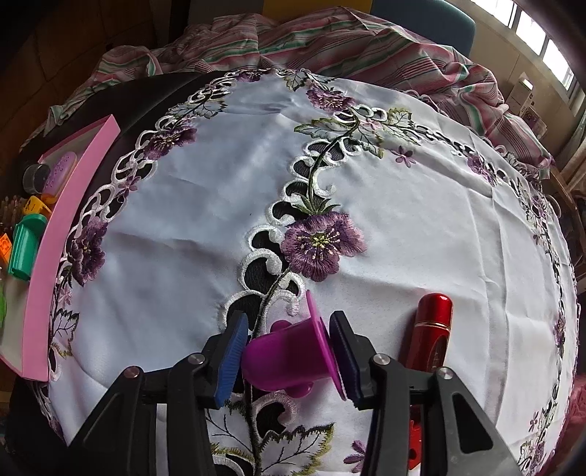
How far off is the surface at <110, 275> from whoever took this picture?

Approx. 12.8 centimetres.

what depth is the surface at <250, 186> at

Approx. 16.9 centimetres.

Looking at this photo, is the surface at <400, 136> or the surface at <181, 241> farther from where the picture was taken?

The surface at <400, 136>.

Which has the larger depth value, the surface at <118, 285> or the surface at <317, 91>?

The surface at <317, 91>.

How far away from the viewer does the surface at <233, 266> sit?

Approx. 14.1 centimetres.

